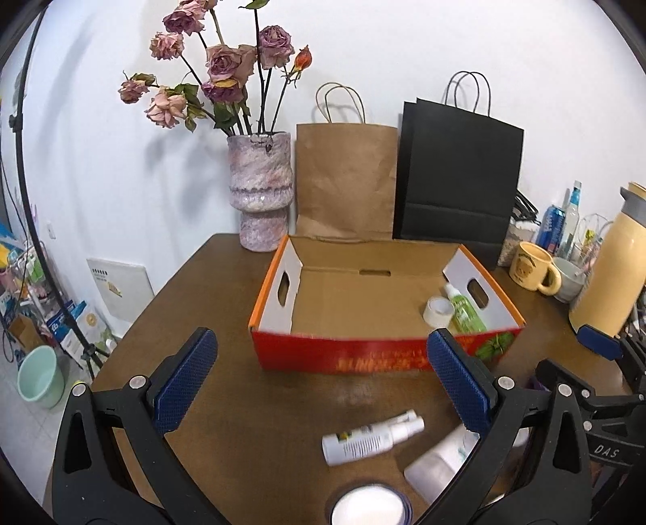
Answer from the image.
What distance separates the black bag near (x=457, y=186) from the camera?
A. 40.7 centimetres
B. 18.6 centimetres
A
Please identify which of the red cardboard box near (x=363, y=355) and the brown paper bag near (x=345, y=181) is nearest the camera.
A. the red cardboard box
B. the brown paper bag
A
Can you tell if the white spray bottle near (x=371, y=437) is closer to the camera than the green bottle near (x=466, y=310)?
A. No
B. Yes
B
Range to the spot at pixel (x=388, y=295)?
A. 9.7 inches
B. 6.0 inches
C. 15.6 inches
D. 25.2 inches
C
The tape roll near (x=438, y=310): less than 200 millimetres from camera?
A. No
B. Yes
A
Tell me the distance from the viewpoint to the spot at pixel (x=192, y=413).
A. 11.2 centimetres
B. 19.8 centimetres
B
